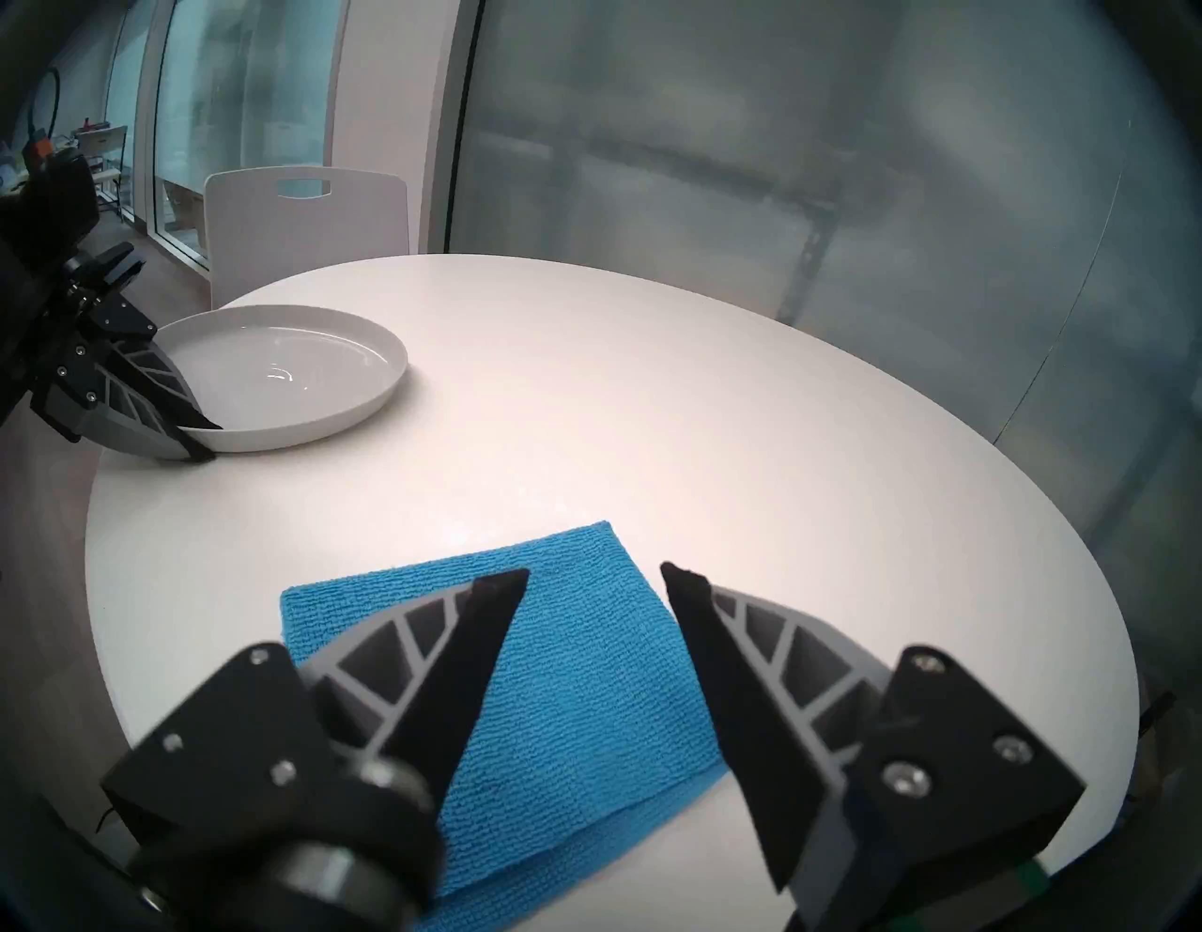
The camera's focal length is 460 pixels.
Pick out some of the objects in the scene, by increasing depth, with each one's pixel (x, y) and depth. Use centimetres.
blue cloth: [593, 730]; 15.0 cm
white chair: [264, 226]; 76.1 cm

